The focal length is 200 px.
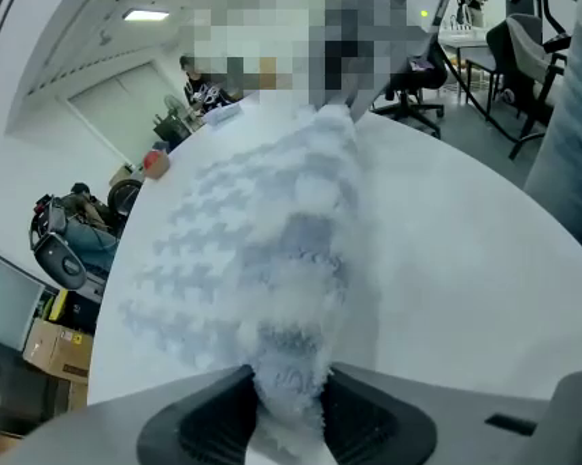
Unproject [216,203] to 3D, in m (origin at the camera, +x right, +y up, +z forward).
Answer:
(-0.100, 0.041, 0.270)

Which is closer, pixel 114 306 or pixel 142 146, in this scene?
pixel 114 306

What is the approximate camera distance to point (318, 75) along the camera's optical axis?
0.627 feet

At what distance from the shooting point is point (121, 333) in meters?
0.208

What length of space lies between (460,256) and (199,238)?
0.843 ft

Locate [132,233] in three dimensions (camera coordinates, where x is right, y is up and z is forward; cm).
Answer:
(-36.8, 0.9, 40.6)

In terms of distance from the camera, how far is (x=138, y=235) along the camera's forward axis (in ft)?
1.212

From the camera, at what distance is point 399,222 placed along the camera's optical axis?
0.151m

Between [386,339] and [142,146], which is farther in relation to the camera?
[142,146]

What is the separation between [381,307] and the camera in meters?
0.118

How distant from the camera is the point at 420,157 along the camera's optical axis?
0.610 feet

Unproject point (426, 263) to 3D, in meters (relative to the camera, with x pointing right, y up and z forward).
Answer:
(0.091, -0.018, 0.124)

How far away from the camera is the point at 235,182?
0.912 ft

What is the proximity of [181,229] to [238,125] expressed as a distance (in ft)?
1.080

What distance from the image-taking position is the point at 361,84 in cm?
18.2

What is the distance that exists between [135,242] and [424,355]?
0.479 metres

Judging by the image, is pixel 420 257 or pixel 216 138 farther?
pixel 216 138

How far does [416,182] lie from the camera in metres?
0.168

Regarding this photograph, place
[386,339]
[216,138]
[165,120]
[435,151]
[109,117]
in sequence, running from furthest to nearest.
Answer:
[165,120], [109,117], [216,138], [435,151], [386,339]

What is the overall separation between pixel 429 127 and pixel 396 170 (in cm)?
152.6

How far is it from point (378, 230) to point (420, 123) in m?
1.783

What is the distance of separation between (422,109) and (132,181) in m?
2.780

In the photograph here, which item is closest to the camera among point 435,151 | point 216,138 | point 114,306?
point 435,151
